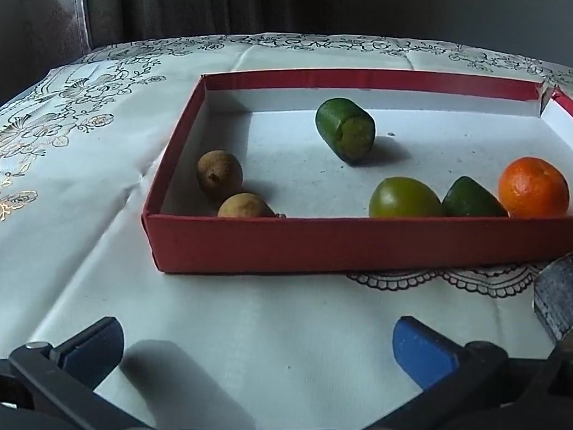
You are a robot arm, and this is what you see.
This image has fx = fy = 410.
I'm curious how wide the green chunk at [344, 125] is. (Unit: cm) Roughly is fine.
4 centimetres or so.
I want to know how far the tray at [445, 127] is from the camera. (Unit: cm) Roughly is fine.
About 29 centimetres.
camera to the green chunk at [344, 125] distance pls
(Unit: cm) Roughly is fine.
Depth: 24 centimetres.
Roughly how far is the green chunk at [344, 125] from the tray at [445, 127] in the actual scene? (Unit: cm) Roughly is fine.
11 centimetres
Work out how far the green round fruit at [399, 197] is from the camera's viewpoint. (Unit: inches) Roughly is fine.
That's 7 inches.
